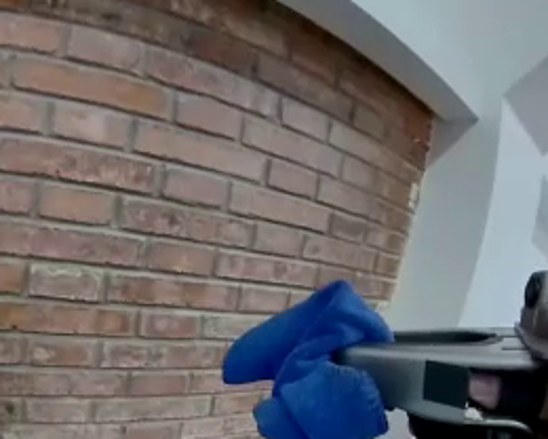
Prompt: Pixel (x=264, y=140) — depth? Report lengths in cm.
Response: 59.0 cm

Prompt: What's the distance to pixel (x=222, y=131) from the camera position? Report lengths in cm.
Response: 54.0 cm

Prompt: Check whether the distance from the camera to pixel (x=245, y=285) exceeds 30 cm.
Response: yes

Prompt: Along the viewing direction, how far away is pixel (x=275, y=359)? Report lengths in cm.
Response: 19.4 cm

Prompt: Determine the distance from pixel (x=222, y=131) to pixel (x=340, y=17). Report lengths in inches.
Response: 11.7 in

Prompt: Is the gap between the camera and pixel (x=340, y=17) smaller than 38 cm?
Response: no

